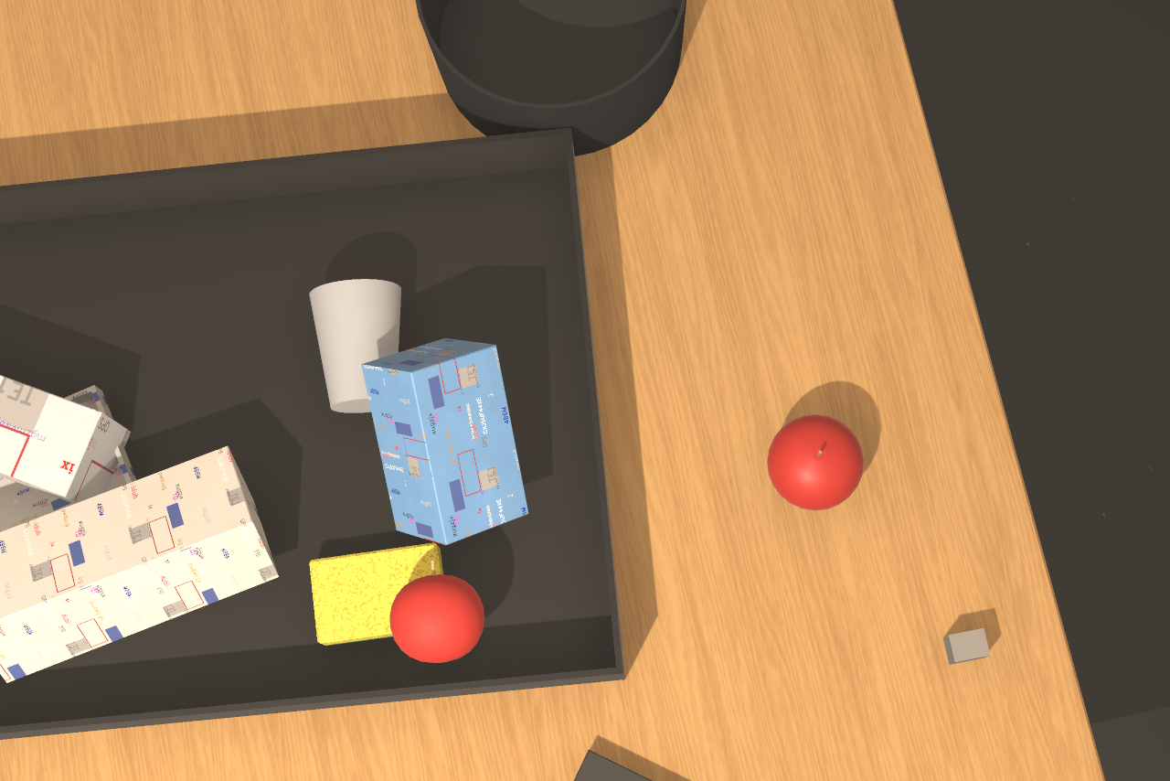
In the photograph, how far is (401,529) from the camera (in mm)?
1345

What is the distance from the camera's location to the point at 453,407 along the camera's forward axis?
1289 mm

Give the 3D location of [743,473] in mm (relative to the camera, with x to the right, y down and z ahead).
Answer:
(118, 62, 1390)

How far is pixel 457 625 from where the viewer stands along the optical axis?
4.209 ft

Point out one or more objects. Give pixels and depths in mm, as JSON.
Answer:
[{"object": "box", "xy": [445, 439], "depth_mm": 1287}, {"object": "block", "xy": [966, 646], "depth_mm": 1330}]

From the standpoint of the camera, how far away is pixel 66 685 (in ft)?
4.507

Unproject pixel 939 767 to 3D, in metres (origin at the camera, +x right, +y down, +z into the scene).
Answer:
(0.255, 0.271, 1.339)

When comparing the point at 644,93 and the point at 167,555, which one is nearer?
the point at 167,555

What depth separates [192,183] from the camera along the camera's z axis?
140.0 cm

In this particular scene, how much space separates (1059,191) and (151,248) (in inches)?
53.51

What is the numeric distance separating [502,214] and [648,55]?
0.171 metres

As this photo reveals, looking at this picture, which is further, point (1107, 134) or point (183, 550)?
point (1107, 134)

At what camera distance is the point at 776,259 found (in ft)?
4.669

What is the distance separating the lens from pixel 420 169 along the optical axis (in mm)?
1418

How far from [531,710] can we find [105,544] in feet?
1.072

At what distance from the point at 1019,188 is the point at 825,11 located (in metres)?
1.015

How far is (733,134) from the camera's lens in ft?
4.742

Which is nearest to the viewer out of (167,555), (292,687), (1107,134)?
(167,555)
